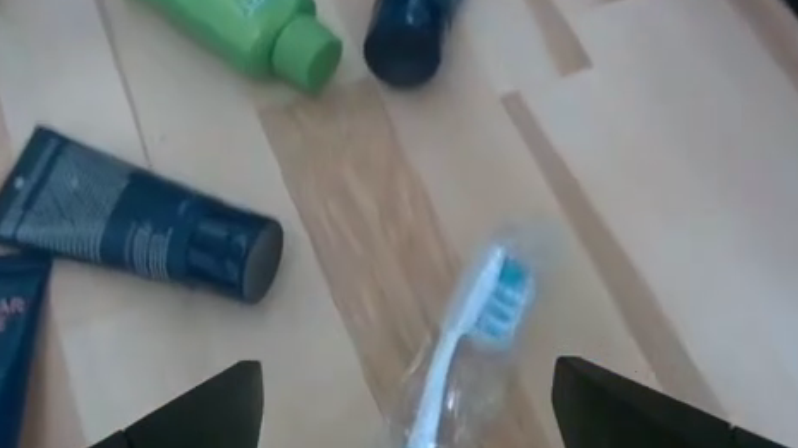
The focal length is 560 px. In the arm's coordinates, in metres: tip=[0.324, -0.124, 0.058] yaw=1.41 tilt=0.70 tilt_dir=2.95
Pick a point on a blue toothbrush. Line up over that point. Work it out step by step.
Blue toothbrush: pixel (431, 397)
Where the gripper would land: (389, 416)
Gap right in the picture: about 0.013 m
Gap up in the picture: about 0.005 m
Picture right, in the arm's axes = (cos(yaw), sin(yaw)) = (cos(1.41), sin(1.41)) = (0.160, 0.987)
Picture up, in the arm's axes = (-sin(yaw), cos(yaw)) = (-0.987, 0.160)
Move = gap right * picture right + gap up * picture up = 0.013 * (0.160, 0.987) + 0.005 * (-0.987, 0.160) = (-0.003, 0.014) m
Target = tip + move = (0.324, -0.124) + (-0.003, 0.014) = (0.321, -0.110) m
Length of the move = sqrt((-0.003)^2 + 0.014^2) = 0.014 m
Lined up before moving (within 0.02 m)? 0.014 < 0.02, so yes
